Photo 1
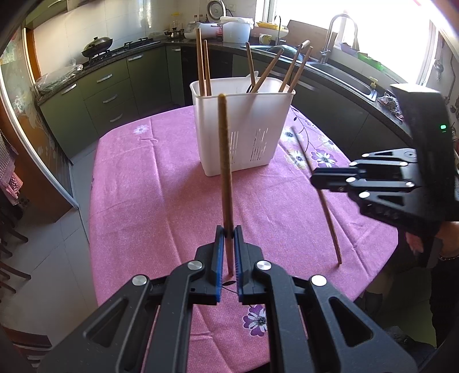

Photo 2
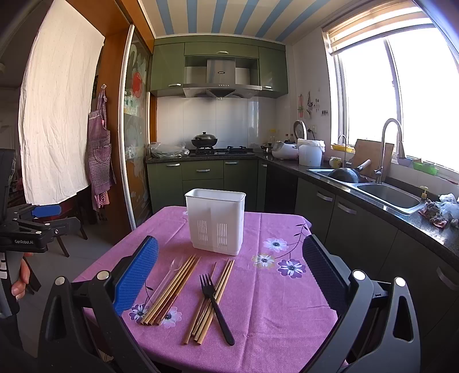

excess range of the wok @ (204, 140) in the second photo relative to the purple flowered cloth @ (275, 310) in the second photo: 174.7 centimetres
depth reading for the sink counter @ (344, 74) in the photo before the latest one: 74.7 centimetres
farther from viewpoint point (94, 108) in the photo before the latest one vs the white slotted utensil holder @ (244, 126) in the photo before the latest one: point (94, 108) in the photo before the latest one
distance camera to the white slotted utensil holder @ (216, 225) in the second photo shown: 42.5 centimetres
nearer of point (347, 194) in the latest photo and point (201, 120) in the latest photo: point (347, 194) in the latest photo
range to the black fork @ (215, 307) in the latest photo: 27.4 centimetres
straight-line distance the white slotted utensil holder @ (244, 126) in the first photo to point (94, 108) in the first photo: 162.8 centimetres
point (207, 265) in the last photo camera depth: 40.8 centimetres
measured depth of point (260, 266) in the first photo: 7.9 centimetres
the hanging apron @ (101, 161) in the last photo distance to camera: 115.9 centimetres
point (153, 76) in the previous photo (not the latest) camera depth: 134.8 centimetres
